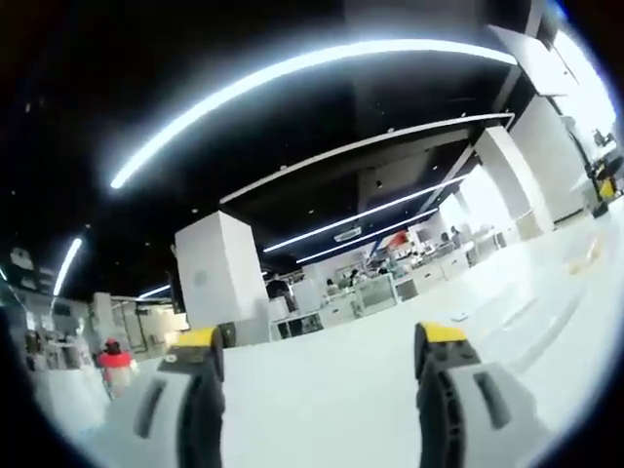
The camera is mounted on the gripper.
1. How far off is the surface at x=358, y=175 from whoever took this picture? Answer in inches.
Approximately 146.9 in.
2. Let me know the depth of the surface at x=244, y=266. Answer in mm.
I'd say 3144 mm.
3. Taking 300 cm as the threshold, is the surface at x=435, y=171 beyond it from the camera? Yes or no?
Yes.
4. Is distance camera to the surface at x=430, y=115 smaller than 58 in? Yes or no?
No.
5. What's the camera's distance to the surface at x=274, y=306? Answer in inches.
Looks like 100.7 in.
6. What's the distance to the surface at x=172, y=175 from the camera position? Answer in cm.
It's 217.7 cm away.
